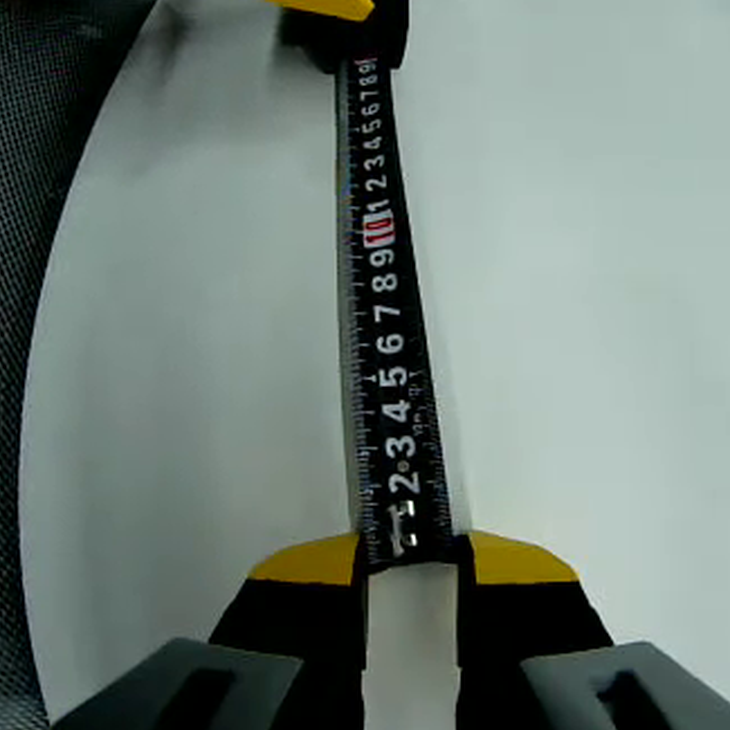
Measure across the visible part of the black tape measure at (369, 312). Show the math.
True size ≈ 2.3 cm
Endpoints: (342, 316), (420, 307)
Apparent size = √((420 - 342)² + (316 - 307)²) = 79 px
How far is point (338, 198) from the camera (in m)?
0.168
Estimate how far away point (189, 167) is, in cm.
18.1
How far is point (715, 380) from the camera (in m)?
0.142
